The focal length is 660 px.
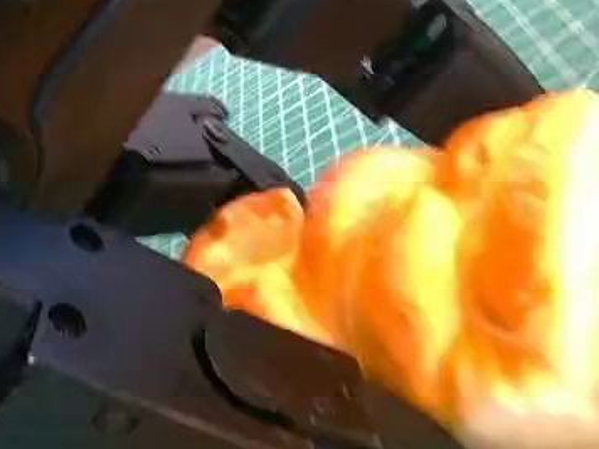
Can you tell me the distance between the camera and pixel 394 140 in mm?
206

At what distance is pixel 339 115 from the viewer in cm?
23.3

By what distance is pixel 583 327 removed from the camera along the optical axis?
0.094 metres

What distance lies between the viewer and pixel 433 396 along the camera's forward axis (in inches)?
3.76

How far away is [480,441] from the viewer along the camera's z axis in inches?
3.57

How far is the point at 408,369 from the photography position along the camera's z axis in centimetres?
9.7

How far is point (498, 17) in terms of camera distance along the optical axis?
0.220 meters

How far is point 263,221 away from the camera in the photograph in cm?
11.6

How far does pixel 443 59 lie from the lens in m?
0.123
